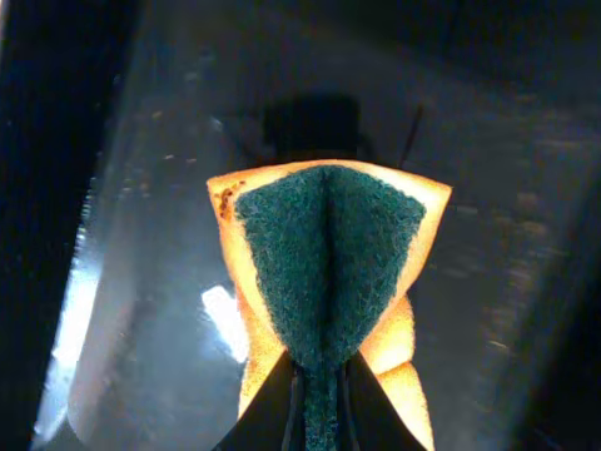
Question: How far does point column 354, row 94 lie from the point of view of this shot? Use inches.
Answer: Roughly 5.0 in

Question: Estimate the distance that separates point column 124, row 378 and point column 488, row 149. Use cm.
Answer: Roughly 15.2 cm

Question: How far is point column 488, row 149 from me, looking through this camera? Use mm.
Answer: Roughly 131 mm

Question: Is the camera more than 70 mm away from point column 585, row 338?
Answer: Yes

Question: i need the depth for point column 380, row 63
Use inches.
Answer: Roughly 4.9 in

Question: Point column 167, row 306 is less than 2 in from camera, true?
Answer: No

